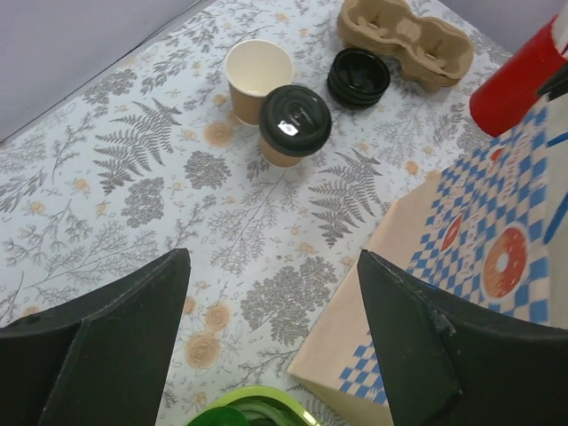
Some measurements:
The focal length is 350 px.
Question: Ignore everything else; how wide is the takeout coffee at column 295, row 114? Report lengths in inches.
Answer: 3.3 in

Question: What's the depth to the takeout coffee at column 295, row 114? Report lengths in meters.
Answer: 0.401 m

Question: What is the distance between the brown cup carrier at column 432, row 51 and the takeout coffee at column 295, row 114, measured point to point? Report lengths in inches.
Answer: 12.9 in

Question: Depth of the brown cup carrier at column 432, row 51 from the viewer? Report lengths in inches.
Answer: 22.4 in

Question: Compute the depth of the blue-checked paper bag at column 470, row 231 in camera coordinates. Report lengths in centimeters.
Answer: 26.3 cm

